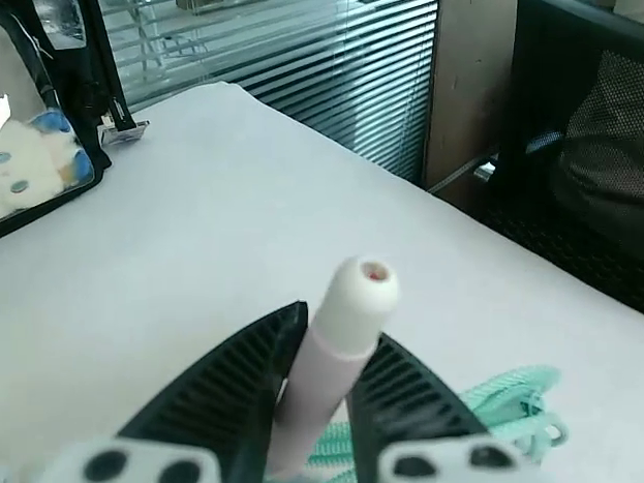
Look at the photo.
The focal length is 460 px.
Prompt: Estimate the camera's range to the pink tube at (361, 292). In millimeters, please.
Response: 105

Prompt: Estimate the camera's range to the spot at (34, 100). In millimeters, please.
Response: 477

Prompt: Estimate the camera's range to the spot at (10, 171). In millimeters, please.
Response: 467

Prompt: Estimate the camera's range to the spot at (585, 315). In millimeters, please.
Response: 434

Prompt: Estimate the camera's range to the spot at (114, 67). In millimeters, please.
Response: 633

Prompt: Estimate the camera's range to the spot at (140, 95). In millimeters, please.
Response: 766

